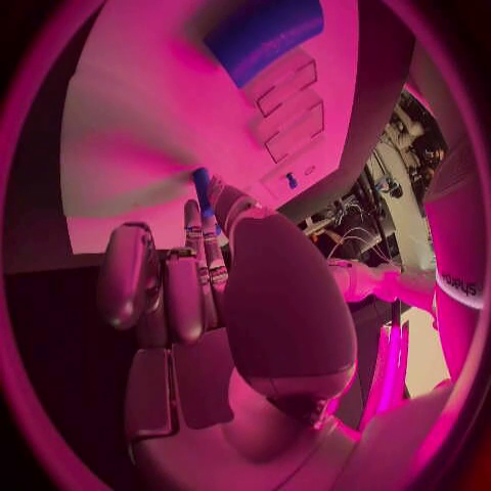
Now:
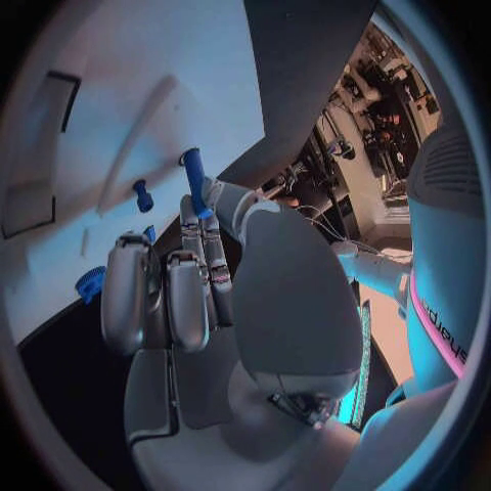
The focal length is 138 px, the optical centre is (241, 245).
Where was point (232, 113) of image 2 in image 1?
[331, 152]
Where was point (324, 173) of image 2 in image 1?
[373, 203]
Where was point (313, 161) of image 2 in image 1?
[364, 193]
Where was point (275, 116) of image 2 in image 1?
[346, 156]
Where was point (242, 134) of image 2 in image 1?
[329, 165]
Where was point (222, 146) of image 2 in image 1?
[320, 169]
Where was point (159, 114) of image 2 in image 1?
[314, 145]
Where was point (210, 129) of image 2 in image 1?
[321, 158]
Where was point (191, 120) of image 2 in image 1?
[319, 152]
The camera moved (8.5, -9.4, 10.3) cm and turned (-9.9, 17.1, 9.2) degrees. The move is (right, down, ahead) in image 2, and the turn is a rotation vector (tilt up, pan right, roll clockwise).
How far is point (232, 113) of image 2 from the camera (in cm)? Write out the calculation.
Same point in image 1: (331, 152)
Lens distortion: too large to triangulate
Depth by eye: about 10.6 cm
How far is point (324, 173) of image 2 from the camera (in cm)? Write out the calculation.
Same point in image 1: (373, 203)
Lens distortion: too large to triangulate
Depth by eye: about 48.5 cm
